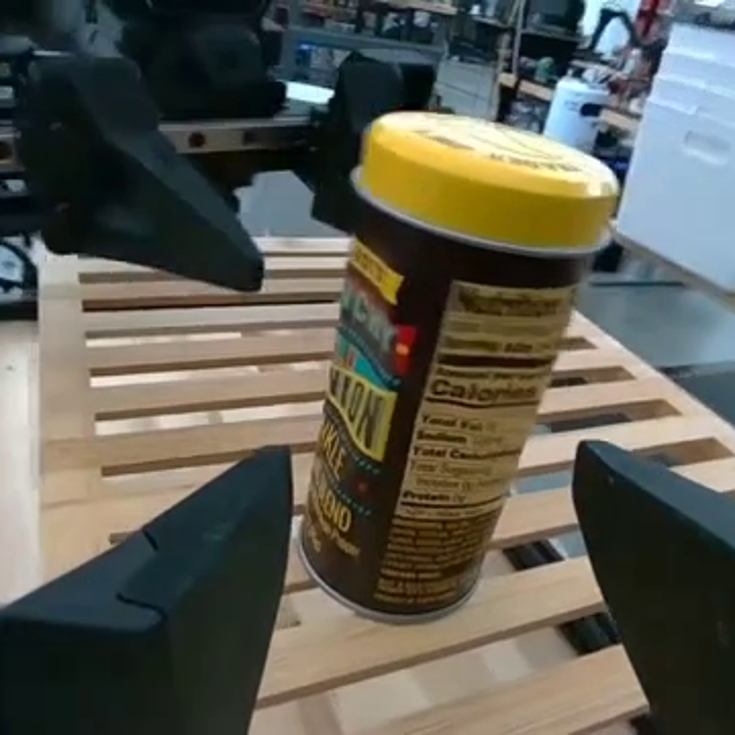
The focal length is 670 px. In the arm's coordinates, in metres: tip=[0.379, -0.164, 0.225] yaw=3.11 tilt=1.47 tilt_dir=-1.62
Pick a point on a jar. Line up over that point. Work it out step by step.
Jar: at (446, 368)
Where the gripper would land: below the image
Offset right in the image ~ 0.002 m
Offset up in the image ~ 0.023 m
Image right, in the arm's axes = (cos(yaw), sin(yaw)) = (cos(3.11), sin(3.11)) = (-1.000, 0.032)
Image up, in the arm's axes = (-sin(yaw), cos(yaw)) = (-0.032, -1.000)
Move = offset right * image right + offset up * image up = 0.002 * (-1.000, 0.032) + 0.023 * (-0.032, -1.000) = (-0.003, -0.023) m
Target = tip + move = (0.379, -0.164) + (-0.003, -0.023) = (0.376, -0.187) m
Length of the move = sqrt((-0.003)**2 + (-0.023)**2) = 0.023 m
Lined up already (within 0.02 m)? 0.023 >= 0.02, so no
